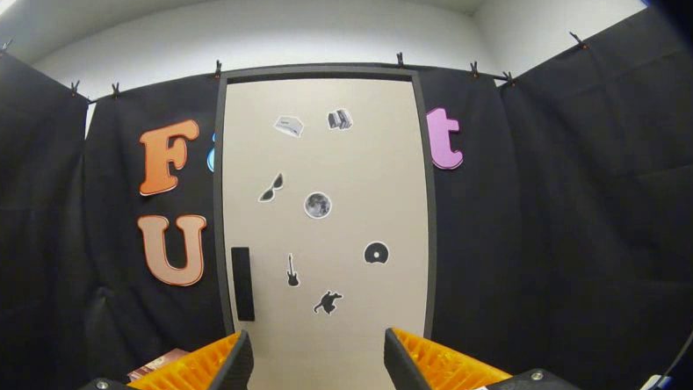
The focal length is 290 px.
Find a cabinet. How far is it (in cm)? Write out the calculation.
Position in the image: (324, 239)
Edge pixels: (224, 250), (436, 238)
Size in pixels = √((436 − 224)² + (250 − 238)²) = 212 px
Physical size ≈ 35.8 cm
Depth = focal length × physical size / size in pixels = 290 × 35.8 / 212 = 49.0 cm
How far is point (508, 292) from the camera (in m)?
0.99
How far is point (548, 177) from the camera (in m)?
0.88
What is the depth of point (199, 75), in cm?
101.9
